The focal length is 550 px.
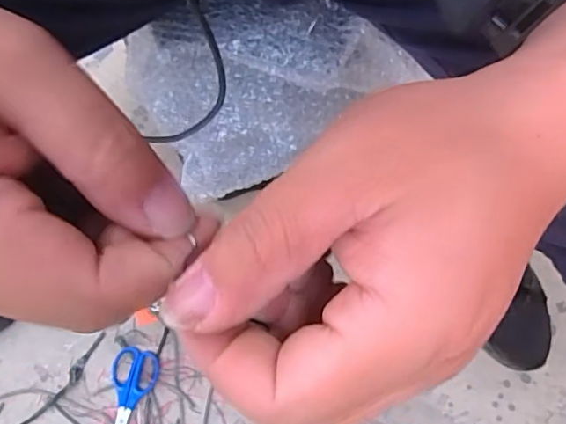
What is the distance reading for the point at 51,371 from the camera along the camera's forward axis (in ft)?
2.324

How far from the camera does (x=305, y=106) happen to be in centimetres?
53.4

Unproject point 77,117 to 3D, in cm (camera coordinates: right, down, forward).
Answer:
(-5.1, -2.4, 13.8)

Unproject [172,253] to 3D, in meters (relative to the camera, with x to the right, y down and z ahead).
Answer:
(-0.030, 0.012, 0.149)

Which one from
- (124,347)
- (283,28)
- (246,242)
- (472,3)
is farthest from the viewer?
(124,347)

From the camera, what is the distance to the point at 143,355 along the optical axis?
711 mm

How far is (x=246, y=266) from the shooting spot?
0.129 metres

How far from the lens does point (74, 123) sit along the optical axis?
138mm

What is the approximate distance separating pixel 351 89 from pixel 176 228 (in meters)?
0.409

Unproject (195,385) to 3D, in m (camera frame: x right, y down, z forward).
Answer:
(-0.115, 0.229, 0.711)

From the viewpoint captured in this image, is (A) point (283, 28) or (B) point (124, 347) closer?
(A) point (283, 28)

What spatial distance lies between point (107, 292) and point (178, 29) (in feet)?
1.370

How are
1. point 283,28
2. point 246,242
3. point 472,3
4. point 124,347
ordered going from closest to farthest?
point 246,242, point 472,3, point 283,28, point 124,347

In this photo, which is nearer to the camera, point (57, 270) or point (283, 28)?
point (57, 270)

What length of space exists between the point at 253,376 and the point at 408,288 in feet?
0.139

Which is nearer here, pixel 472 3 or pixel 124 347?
pixel 472 3

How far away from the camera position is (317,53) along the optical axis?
20.25 inches

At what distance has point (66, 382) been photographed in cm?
70.3

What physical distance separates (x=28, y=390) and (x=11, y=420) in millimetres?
41

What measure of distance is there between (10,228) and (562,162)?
0.461ft

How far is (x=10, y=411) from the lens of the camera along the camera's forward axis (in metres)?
0.696

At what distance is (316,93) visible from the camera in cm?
52.7
